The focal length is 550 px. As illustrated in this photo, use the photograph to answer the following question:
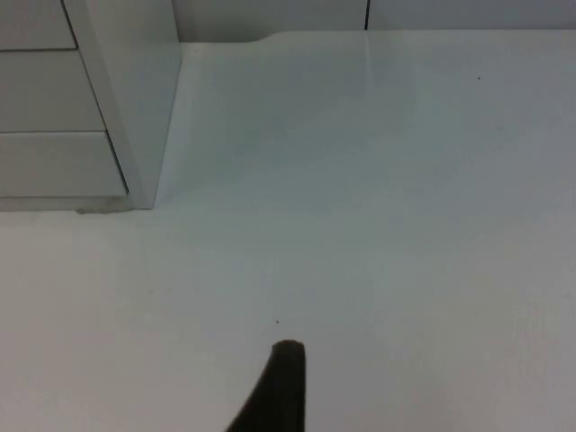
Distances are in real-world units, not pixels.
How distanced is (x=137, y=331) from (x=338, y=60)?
1.407 ft

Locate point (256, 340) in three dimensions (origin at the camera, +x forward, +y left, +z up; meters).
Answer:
(0.440, 0.024, -0.087)

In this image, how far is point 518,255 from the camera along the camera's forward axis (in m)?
0.493

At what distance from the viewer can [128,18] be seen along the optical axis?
0.472 metres

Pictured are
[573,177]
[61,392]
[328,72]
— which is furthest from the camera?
[328,72]

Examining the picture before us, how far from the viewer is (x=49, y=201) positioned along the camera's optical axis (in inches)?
20.48

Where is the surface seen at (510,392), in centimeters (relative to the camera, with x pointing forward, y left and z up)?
(41.0, -16.6, -11.9)

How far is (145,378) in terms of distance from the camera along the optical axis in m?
0.420

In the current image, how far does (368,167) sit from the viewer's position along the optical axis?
567mm

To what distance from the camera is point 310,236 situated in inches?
20.02

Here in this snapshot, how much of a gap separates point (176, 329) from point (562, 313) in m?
0.315

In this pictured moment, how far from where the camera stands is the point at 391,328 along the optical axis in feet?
1.463

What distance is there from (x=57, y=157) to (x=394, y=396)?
1.118 ft

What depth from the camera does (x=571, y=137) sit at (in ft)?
1.949

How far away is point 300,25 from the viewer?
0.725 metres

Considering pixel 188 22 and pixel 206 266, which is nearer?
pixel 206 266

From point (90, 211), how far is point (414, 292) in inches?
12.23

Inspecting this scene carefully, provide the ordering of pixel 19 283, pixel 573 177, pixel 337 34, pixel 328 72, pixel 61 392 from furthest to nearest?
1. pixel 337 34
2. pixel 328 72
3. pixel 573 177
4. pixel 19 283
5. pixel 61 392

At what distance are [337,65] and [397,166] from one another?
191 mm

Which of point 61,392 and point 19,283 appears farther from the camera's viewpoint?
point 19,283

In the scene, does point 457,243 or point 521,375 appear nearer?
point 521,375

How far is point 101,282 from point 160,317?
0.218ft

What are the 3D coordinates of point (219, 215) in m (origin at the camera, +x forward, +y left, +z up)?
(0.526, 0.065, 0.016)
